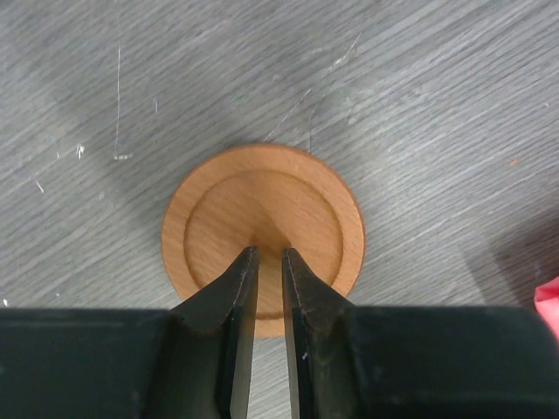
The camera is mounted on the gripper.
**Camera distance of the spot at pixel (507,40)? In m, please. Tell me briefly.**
Looking through the camera, the spot at pixel (507,40) is about 0.135 meters away.

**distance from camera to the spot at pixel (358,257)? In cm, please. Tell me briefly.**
From where the picture was taken, the spot at pixel (358,257) is about 15.1 centimeters away.

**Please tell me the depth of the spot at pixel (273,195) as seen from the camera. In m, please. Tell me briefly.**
In camera coordinates, the spot at pixel (273,195) has a depth of 0.145 meters.

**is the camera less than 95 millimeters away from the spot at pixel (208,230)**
no

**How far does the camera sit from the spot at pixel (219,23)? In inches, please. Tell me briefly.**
Measured from the camera, the spot at pixel (219,23) is 5.2 inches away.

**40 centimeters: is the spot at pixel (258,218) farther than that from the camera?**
no

